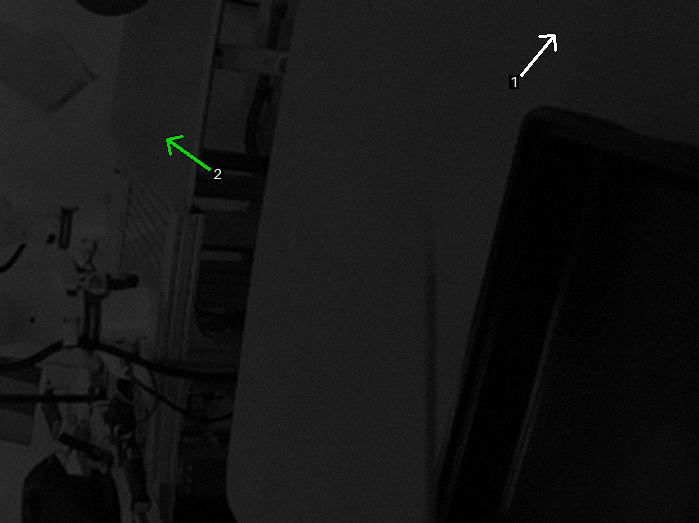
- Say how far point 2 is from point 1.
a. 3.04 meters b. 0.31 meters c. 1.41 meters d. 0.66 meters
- c
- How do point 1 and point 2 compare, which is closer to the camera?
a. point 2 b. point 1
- b
